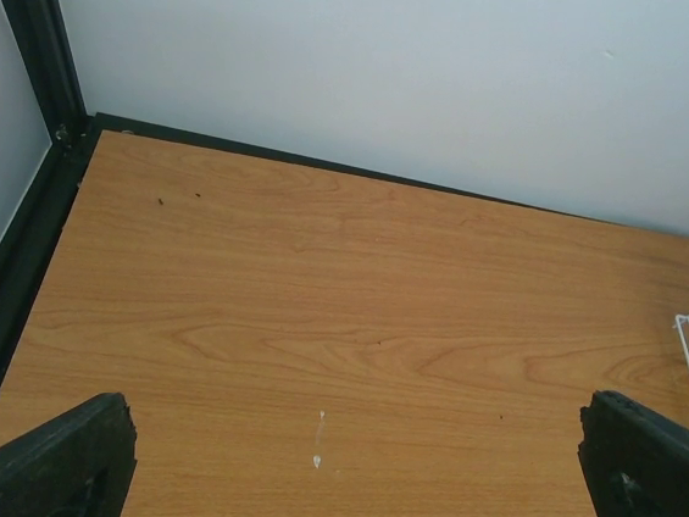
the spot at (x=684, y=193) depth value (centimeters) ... 55.3
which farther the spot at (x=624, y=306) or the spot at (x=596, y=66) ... spot at (x=624, y=306)
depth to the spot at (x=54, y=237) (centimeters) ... 41.4
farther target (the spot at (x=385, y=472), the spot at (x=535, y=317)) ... spot at (x=535, y=317)
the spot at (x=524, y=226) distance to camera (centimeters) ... 54.2
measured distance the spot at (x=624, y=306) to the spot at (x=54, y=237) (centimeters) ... 57.6
